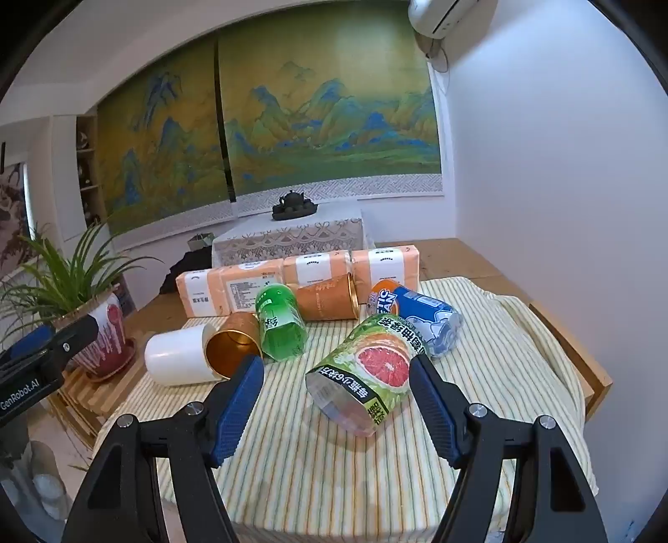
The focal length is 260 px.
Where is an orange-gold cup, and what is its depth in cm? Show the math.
Pixel: (332, 298)
Opposite edges: (322, 281), (331, 319)
Size in the image = sqrt((331 - 322)^2 + (319 - 281)^2) = 39 px
Physical size ≈ 5.9 cm
Depth = focal length * physical size / size in the image = 260 * 5.9 / 39 = 39.3 cm
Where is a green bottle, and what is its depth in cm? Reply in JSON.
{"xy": [284, 334], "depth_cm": 31.6}
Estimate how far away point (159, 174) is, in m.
1.590
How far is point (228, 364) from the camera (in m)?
0.309
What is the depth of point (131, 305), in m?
2.060
